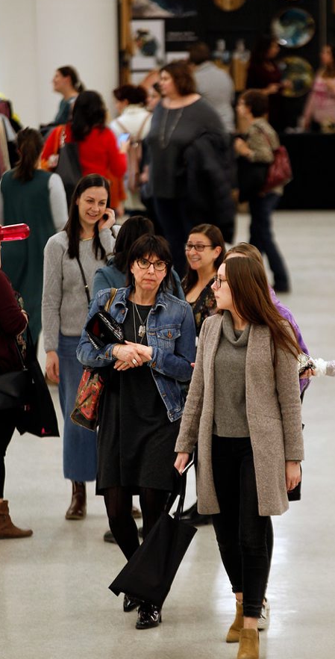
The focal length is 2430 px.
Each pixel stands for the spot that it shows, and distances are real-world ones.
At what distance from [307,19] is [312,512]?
25.5m

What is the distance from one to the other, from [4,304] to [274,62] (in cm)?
2324

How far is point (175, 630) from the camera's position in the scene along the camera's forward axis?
335 inches

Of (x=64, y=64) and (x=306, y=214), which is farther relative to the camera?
(x=306, y=214)

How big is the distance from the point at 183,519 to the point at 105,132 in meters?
4.96

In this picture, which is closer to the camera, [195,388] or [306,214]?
[195,388]

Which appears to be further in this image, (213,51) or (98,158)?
(213,51)

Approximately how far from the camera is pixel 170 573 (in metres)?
8.00

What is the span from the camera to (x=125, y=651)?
26.7 ft

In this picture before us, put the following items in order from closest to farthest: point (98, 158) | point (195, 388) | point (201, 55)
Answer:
point (195, 388) → point (98, 158) → point (201, 55)

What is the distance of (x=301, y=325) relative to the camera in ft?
61.7

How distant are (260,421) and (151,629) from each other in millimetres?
1263

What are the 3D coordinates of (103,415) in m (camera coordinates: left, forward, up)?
(0.23, 8.65, -0.31)

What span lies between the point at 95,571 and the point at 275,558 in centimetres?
78

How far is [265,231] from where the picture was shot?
2109 centimetres

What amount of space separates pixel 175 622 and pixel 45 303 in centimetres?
217

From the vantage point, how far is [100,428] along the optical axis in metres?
8.70

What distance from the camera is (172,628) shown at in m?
8.55

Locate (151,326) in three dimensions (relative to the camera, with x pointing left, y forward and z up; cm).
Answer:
(6, 850, 1)

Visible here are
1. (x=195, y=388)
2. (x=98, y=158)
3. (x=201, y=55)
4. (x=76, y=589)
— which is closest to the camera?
(x=195, y=388)

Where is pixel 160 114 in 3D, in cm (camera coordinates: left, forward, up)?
(5, 1631, 144)

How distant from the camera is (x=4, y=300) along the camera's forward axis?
9726mm

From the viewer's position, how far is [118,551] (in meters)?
10.1
